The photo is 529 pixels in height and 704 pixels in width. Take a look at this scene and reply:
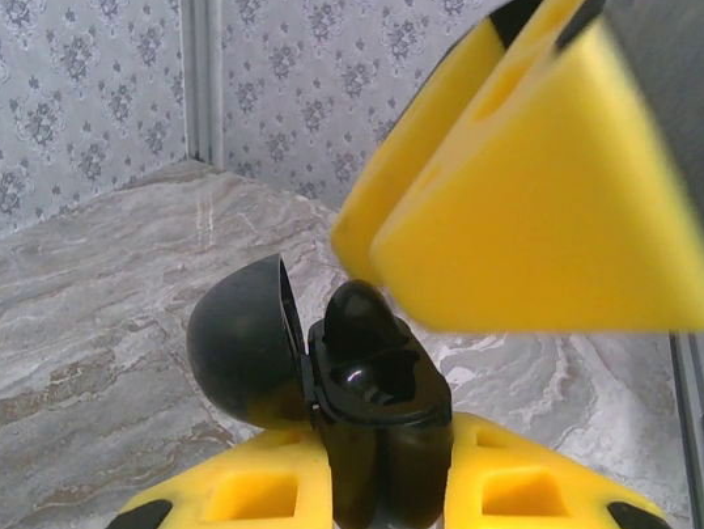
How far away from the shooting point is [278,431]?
0.272ft

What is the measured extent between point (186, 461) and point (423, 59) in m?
0.553

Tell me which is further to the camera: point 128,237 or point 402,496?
point 128,237

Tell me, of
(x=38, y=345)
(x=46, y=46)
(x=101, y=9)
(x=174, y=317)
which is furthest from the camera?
(x=101, y=9)

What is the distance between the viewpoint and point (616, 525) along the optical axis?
0.196 ft

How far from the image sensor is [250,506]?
2.93 inches

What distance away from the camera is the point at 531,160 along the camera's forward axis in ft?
0.153

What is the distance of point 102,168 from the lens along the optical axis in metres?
0.702

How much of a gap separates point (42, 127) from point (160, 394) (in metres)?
0.378

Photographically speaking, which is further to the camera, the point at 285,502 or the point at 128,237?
the point at 128,237

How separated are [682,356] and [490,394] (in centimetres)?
24.9

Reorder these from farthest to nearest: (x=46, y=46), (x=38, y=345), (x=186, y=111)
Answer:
(x=186, y=111) > (x=46, y=46) > (x=38, y=345)

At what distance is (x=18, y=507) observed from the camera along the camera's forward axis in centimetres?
33.4

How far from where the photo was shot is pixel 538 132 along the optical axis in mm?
45

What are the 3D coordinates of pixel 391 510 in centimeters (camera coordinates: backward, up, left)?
(-7.8, -3.7, -0.6)

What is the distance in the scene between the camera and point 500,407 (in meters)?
0.456

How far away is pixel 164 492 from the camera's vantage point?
0.225 ft

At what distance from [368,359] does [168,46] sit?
774 mm

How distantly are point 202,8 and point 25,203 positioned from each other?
14.38 inches

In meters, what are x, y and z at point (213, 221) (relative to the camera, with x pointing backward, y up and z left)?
(-0.661, 0.055, 0.176)

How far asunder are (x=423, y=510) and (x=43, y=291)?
0.530 m

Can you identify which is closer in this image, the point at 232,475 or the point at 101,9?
the point at 232,475

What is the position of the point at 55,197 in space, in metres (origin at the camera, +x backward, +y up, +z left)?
(-0.645, 0.084, 0.368)
